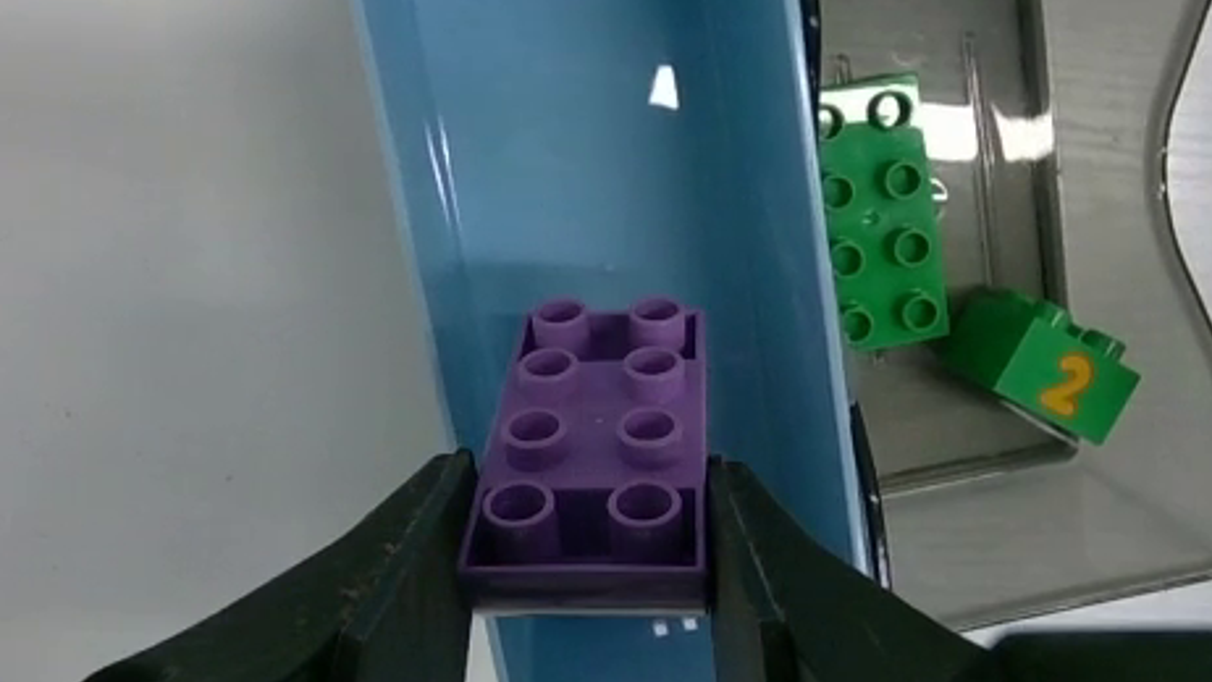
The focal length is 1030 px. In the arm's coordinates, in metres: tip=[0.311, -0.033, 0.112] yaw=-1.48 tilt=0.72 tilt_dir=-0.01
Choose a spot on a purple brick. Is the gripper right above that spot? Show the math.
Purple brick: pixel (588, 497)
Going straight down, the gripper lands at: (590, 475)
Gap right in the picture ≈ -0.001 m
Gap up in the picture ≈ 0.001 m
Picture right, in the arm's axes = (cos(yaw), sin(yaw)) = (cos(-1.48), sin(-1.48)) = (0.091, -0.996)
Picture up, in the arm's axes = (-sin(yaw), cos(yaw)) = (0.996, 0.091)
Move = gap right × picture right + gap up × picture up = -0.001 × (0.091, -0.996) + 0.001 × (0.996, 0.091) = (0.001, 0.001) m
New position = tip + move = (0.311, -0.033) + (0.001, 0.001) = (0.312, -0.032) m
Distance to move = √(0.001² + 0.001²) = 0.001 m
Lined up (within 0.02 m)? 0.001 < 0.02, so yes
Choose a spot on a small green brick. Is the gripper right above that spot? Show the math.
Small green brick: pixel (874, 169)
Going straight down, the gripper lands at: (590, 475)
Gap right in the picture ≈ 0.071 m
Gap up in the picture ≈ 0.045 m
Picture right, in the arm's axes = (cos(yaw), sin(yaw)) = (cos(-1.48), sin(-1.48)) = (0.091, -0.996)
Picture up, in the arm's axes = (-sin(yaw), cos(yaw)) = (0.996, 0.091)
Move = gap right × picture right + gap up × picture up = 0.071 × (0.091, -0.996) + 0.045 × (0.996, 0.091) = (0.051, -0.067) m
New position = tip + move = (0.311, -0.033) + (0.051, -0.067) = (0.362, -0.100) m
Distance to move = √(0.051² + (-0.067)²) = 0.084 m
Lined up (within 0.02 m)? 0.084 ≥ 0.02, so no
